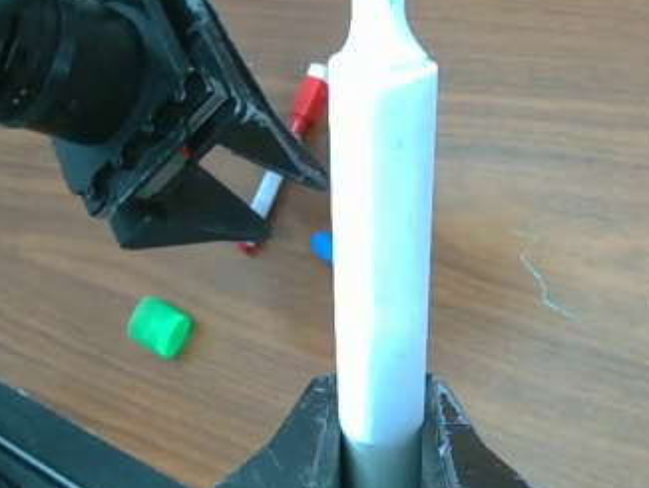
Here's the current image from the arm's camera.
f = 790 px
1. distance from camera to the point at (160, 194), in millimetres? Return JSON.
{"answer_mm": 339}
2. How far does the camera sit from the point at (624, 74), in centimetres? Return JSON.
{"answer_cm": 36.0}
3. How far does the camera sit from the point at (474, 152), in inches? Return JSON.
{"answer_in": 15.3}
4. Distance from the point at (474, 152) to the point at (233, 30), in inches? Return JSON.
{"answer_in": 7.7}
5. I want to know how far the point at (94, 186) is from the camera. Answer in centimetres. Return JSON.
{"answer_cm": 33.4}
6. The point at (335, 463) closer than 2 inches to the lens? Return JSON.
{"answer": false}
